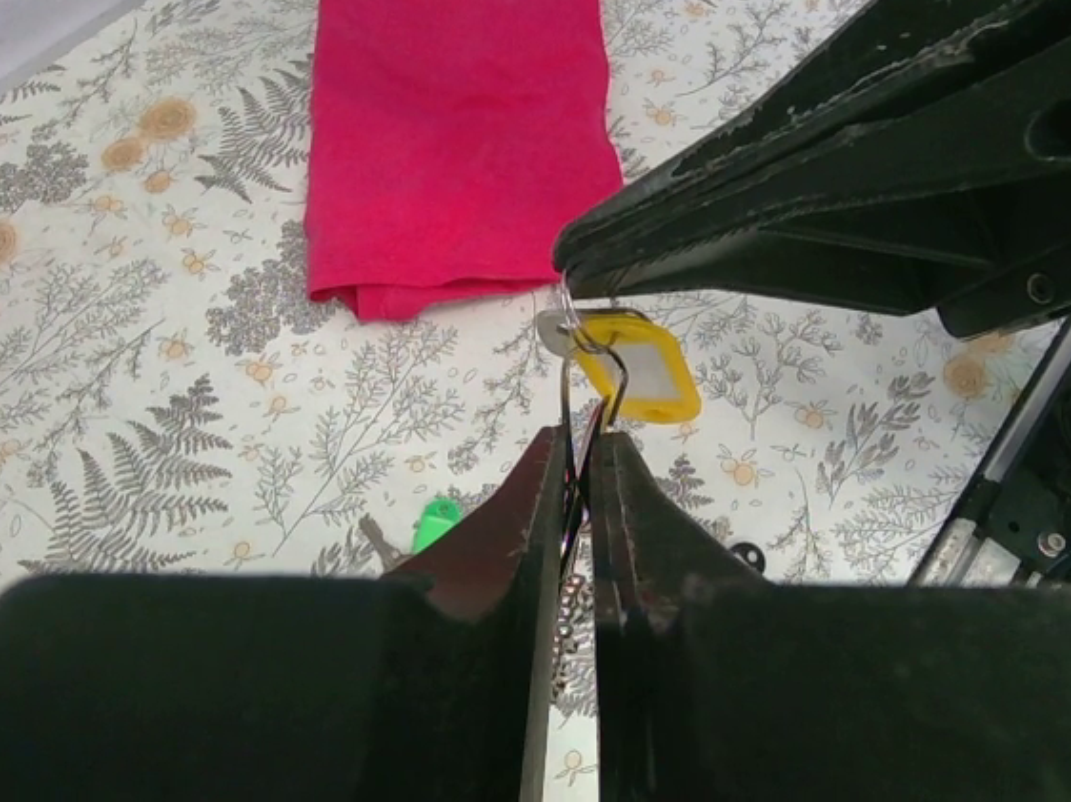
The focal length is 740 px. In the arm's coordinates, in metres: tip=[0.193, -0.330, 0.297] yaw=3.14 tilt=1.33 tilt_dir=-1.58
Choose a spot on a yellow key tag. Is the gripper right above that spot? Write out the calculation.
Yellow key tag: at (637, 364)
Spot straight below the gripper: (560, 618)
Gap right in the image ≈ 0.013 m
Gap up in the image ≈ 0.014 m
Image right, in the arm's axes = (cos(yaw), sin(yaw)) = (cos(3.14), sin(3.14)) = (-1.000, 0.002)
Image up, in the arm's axes = (-sin(yaw), cos(yaw)) = (-0.002, -1.000)
Move = gap right · image right + gap up · image up = 0.013 · (-1.000, 0.002) + 0.014 · (-0.002, -1.000) = (-0.013, -0.014) m
Target = tip + move = (0.193, -0.330) + (-0.013, -0.014) = (0.180, -0.344) m
Distance to move = √((-0.013)² + (-0.014)²) = 0.019 m
Lined up (within 0.02 m)? 0.019 < 0.02, so yes
